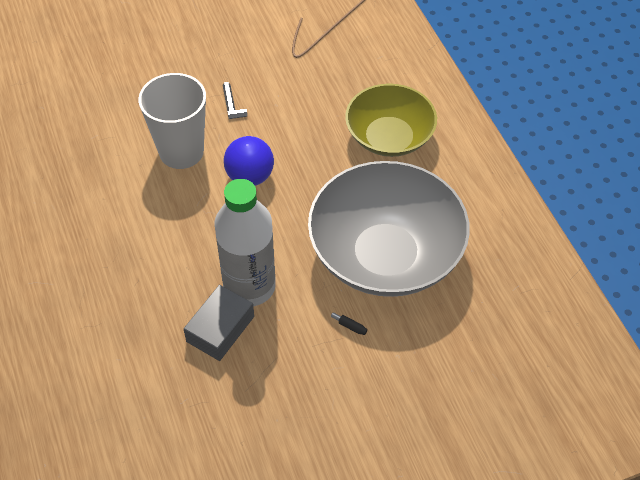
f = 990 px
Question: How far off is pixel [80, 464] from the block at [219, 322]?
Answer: approx. 7.5 inches

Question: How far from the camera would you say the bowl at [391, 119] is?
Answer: approx. 46.8 inches

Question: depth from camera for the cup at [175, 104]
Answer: approx. 44.8 inches

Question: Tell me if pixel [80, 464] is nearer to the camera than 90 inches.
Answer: yep

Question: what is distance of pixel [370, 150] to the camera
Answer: approx. 44.5 inches

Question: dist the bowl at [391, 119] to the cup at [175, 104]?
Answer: approx. 10.1 inches

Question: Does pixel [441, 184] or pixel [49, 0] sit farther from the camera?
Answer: pixel [49, 0]

